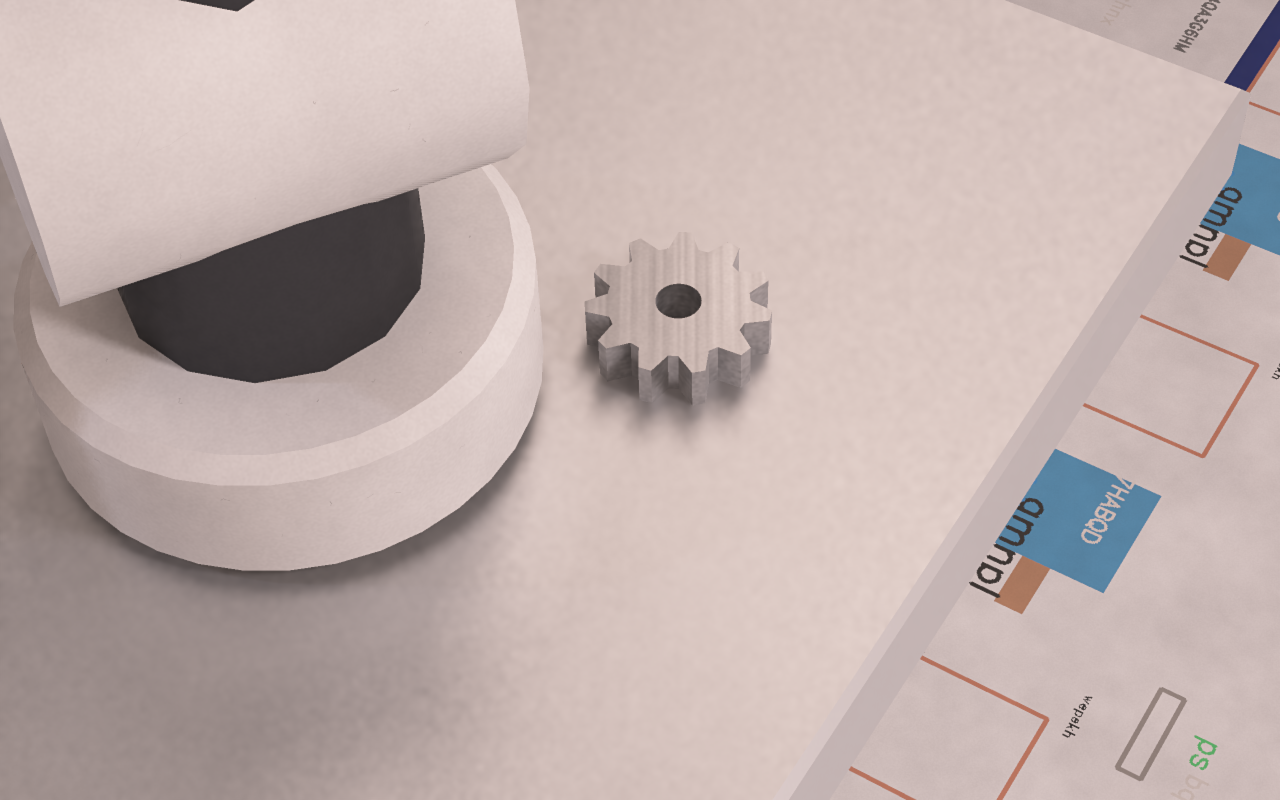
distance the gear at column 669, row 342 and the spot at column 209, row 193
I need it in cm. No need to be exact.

12 cm

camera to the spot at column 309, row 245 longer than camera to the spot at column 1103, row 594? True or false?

false

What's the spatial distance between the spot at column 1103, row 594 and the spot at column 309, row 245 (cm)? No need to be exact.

87 cm

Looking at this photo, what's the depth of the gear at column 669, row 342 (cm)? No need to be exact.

48 cm

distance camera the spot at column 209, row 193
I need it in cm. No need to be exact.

39 cm

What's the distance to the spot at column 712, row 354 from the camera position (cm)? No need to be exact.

48 cm

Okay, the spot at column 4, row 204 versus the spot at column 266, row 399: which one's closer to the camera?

the spot at column 266, row 399

